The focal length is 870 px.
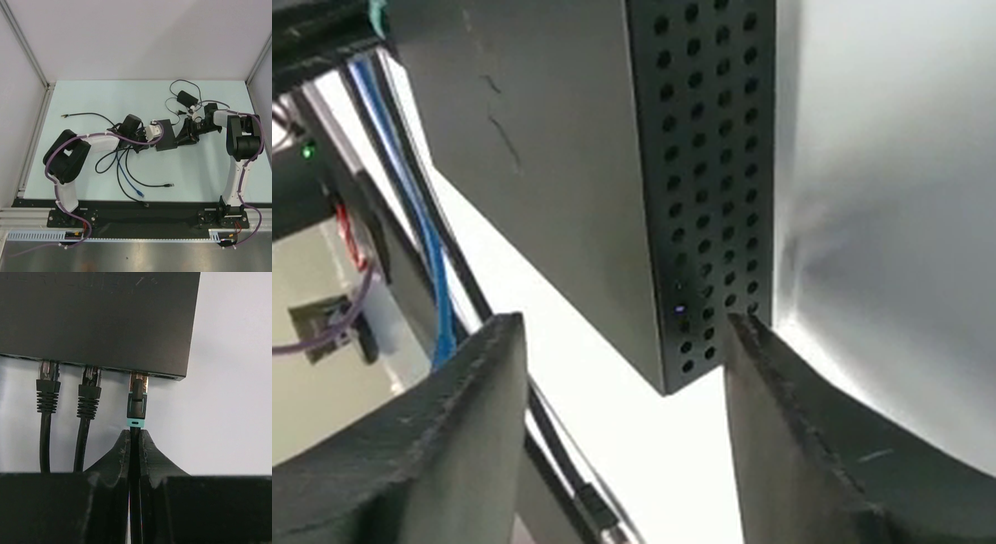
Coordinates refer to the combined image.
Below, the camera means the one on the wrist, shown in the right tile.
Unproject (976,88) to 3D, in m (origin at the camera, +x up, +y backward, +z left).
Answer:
(0.021, -0.099, -0.039)

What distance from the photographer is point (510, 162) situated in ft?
0.627

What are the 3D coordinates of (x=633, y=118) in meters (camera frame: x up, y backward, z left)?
(0.022, -0.125, 0.000)

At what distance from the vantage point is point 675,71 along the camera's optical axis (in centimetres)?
12.2

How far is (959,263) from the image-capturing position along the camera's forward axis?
11.3cm

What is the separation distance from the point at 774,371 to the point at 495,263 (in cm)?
23.0

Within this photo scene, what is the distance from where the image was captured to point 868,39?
11.1 cm

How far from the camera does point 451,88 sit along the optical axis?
0.702 ft

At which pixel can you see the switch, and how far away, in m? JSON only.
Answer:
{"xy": [570, 9], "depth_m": 0.129}

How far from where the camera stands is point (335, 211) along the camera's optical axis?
62.7 centimetres

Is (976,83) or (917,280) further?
(917,280)

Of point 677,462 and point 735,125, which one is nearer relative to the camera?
point 735,125

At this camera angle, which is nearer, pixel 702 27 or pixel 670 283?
pixel 702 27

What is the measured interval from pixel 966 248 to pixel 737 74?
0.132ft

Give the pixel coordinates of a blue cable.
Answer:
(441, 305)

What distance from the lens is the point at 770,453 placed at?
0.344ft

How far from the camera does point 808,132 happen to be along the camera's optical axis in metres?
0.130

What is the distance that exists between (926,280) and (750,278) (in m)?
0.037

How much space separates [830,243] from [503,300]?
235 millimetres
